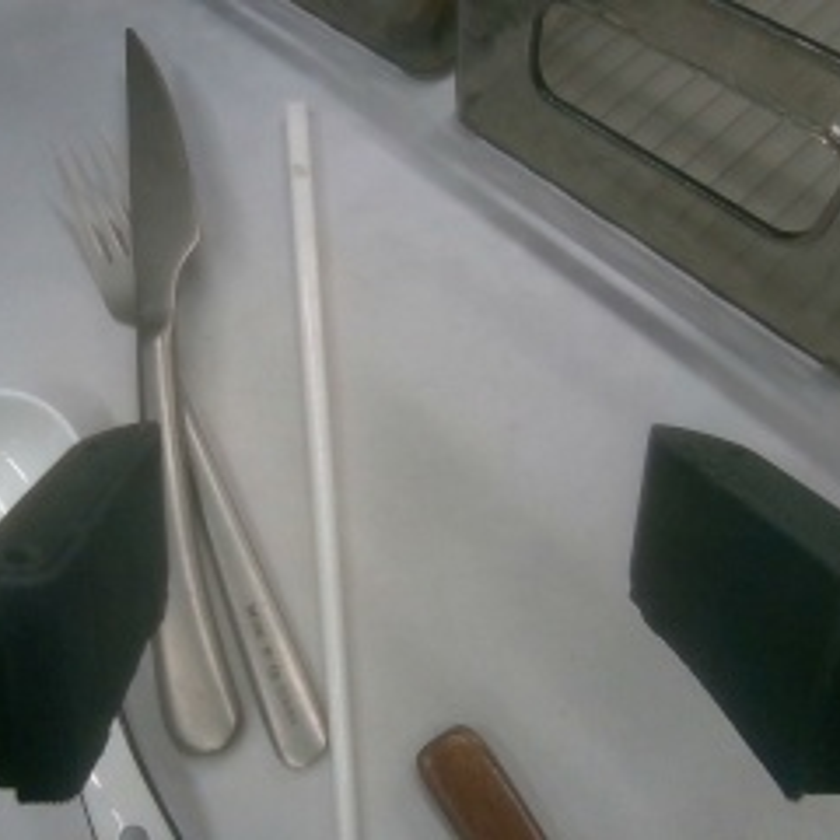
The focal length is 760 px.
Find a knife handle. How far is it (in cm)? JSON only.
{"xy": [274, 659], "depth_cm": 18.1}
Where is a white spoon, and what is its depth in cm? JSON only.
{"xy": [1, 435], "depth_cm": 19.9}
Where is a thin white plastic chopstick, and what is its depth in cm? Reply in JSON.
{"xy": [299, 127], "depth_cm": 25.8}
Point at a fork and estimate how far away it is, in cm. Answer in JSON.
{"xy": [99, 218], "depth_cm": 25.2}
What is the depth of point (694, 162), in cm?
18.3
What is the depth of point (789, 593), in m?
0.07
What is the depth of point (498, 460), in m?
0.20
